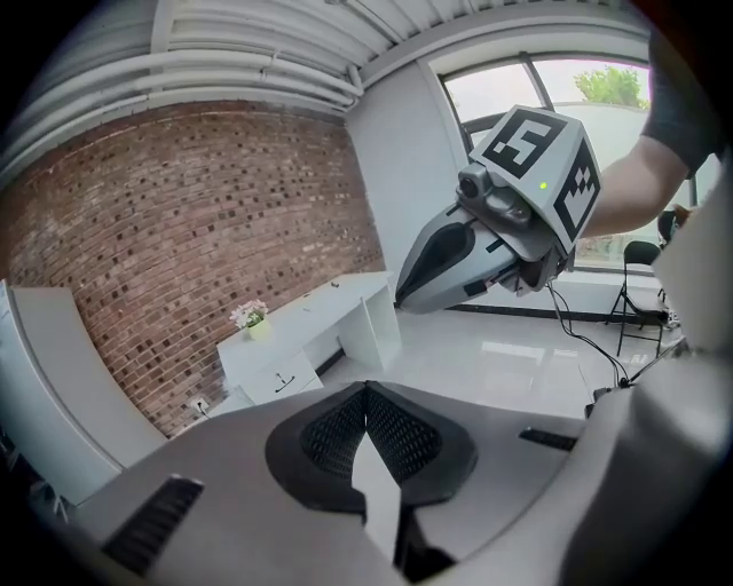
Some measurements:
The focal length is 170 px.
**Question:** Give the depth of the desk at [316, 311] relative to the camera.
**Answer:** 1006 millimetres.

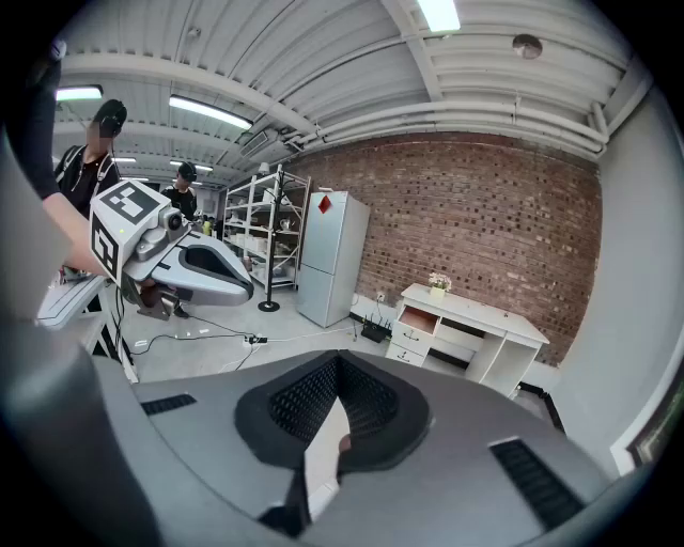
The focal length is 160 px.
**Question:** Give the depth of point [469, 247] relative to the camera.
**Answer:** 1369 millimetres.

